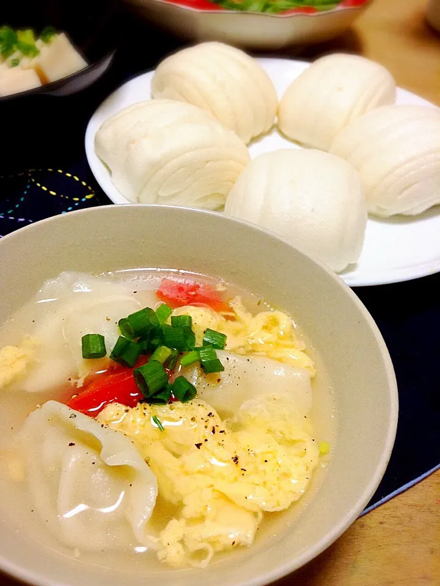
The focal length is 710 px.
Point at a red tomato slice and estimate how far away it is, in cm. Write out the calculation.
Position in the image: (109, 390)
Edges: (71, 408), (147, 359)
Span in the image = √((147 − 71)² + (408 − 359)²) = 90 px
Actual span ≈ 3.0 cm
Distance from the camera = focal length × actual span / span in the image = 710 × 3.0 / 90 = 23.7 cm
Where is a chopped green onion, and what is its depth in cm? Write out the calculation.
Position in the image: (139, 323)
Edges: (120, 331), (156, 315)
Span in the image = √((156 − 120)² + (331 − 315)²) = 39 px
Actual span ≈ 1.3 cm
Distance from the camera = focal length × actual span / span in the image = 710 × 1.3 / 39 = 23.7 cm
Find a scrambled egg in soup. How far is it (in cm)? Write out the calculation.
Position in the image: (219, 469)
Edges: (99, 421), (312, 469)
Span in the image = √((312 − 99)² + (469 − 421)²) = 218 px
Actual span ≈ 6.7 cm
Distance from the camera = focal length × actual span / span in the image = 710 × 6.7 / 218 = 21.8 cm
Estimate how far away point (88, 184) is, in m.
0.338
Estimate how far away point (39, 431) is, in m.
0.223
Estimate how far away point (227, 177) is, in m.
0.320
